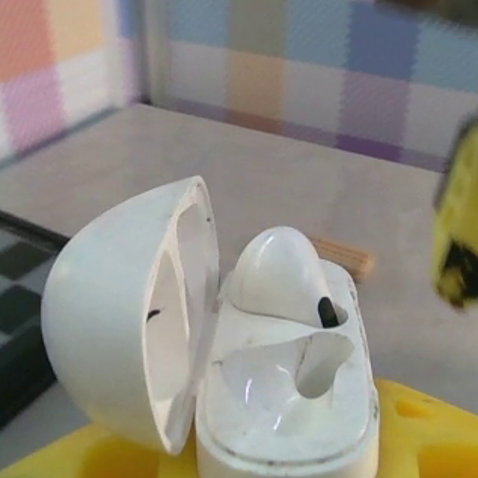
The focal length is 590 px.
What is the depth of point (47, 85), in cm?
71.7
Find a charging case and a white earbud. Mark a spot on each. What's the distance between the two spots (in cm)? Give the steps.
Charging case: at (296, 415), depth ~ 6.2 cm
White earbud: at (279, 279), depth ~ 8.1 cm
Difference across the image ~ 1.2 cm
Depth difference = 8.1 - 6.2 = 1.9 cm
Distance = sqrt(difference across the image**2 + depth difference**2) = sqrt(1.2**2 + 1.9**2) = 2.2 cm
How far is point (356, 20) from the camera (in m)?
0.729
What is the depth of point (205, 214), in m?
0.093
